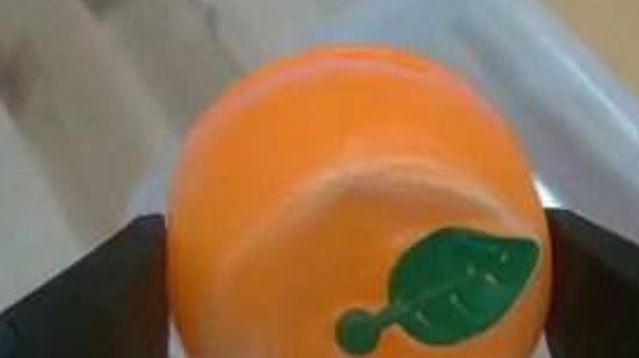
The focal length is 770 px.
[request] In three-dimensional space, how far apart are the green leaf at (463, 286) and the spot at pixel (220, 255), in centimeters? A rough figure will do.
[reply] 3 cm
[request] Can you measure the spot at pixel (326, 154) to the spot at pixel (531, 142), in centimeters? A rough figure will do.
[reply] 14 cm
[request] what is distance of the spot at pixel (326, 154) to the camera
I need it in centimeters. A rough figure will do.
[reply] 9 cm
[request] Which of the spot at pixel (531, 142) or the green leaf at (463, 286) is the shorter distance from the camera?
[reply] the green leaf at (463, 286)
